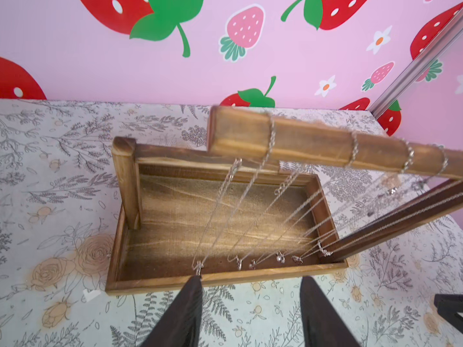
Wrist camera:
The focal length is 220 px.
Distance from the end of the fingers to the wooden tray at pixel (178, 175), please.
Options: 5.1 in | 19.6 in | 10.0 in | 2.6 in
10.0 in
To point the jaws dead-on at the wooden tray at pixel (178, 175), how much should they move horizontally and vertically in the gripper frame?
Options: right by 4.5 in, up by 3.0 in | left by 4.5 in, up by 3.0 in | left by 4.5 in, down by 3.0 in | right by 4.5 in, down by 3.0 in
left by 4.5 in, down by 3.0 in
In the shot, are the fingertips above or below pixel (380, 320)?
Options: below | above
above
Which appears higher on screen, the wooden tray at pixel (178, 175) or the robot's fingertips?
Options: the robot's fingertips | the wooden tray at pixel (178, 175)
the wooden tray at pixel (178, 175)
